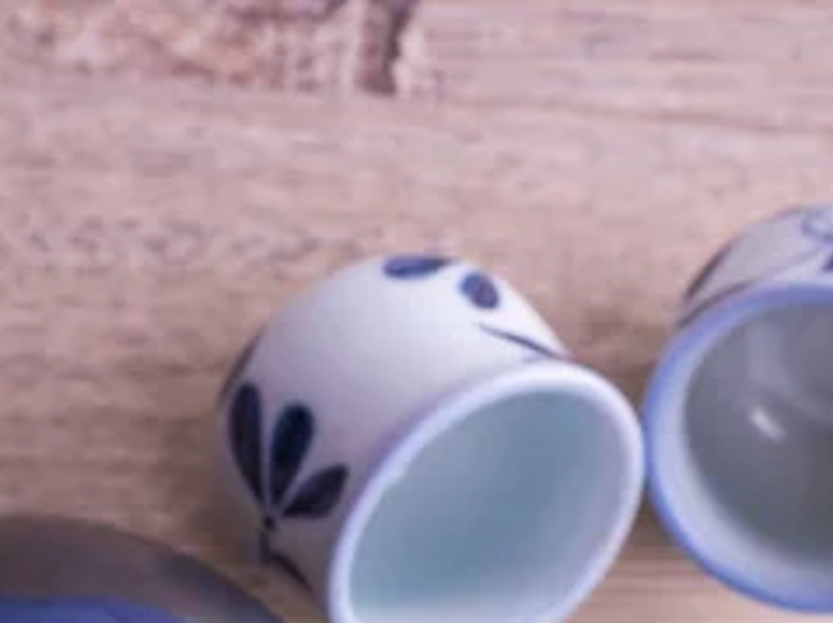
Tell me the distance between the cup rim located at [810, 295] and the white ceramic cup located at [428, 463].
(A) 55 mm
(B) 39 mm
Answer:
(A) 55 mm
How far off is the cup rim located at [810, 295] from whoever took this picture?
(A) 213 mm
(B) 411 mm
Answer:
(B) 411 mm
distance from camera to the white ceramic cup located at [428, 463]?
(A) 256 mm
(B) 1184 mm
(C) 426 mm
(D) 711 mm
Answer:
(C) 426 mm
